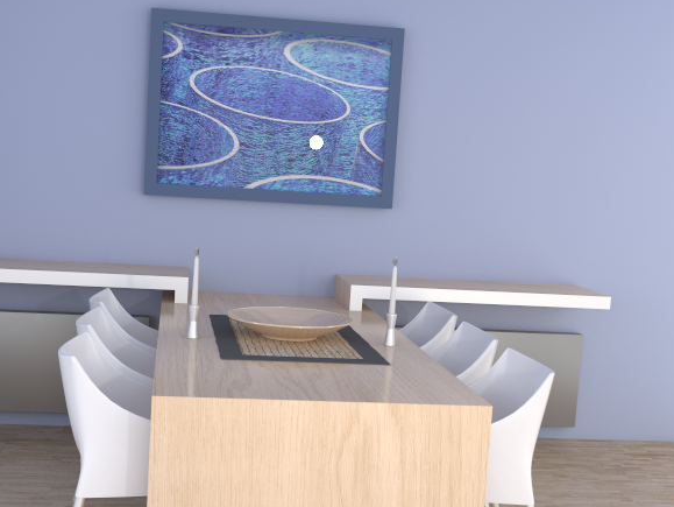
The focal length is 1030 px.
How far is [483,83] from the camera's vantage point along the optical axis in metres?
5.36

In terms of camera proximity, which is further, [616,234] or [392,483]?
[616,234]

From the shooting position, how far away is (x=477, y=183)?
5.41 meters

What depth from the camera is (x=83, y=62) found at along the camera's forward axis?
505 centimetres

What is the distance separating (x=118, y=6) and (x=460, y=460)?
3.05 metres

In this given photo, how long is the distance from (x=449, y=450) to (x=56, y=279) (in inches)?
91.7

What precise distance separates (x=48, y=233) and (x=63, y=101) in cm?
65

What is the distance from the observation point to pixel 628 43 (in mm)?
5461

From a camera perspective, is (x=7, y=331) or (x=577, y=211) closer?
(x=7, y=331)

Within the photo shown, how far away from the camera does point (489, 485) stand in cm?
326

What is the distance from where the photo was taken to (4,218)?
5058 millimetres

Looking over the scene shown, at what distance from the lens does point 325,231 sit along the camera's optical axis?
5.31 m

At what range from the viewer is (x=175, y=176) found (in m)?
5.10

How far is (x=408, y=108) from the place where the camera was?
532 centimetres

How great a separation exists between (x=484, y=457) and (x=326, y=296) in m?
2.35

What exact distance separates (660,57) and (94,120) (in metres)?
2.95

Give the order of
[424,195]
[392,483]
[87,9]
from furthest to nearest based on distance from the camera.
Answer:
[424,195], [87,9], [392,483]

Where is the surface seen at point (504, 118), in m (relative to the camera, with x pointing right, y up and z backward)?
(0.87, 0.70, -5.40)

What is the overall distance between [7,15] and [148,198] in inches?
43.1

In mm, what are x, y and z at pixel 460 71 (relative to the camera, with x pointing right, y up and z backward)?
(632, 930, -5340)

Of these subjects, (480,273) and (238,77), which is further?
(480,273)

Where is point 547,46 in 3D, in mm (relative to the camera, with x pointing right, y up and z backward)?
(1089, 1070, -5397)

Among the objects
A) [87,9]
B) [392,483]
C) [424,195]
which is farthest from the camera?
[424,195]
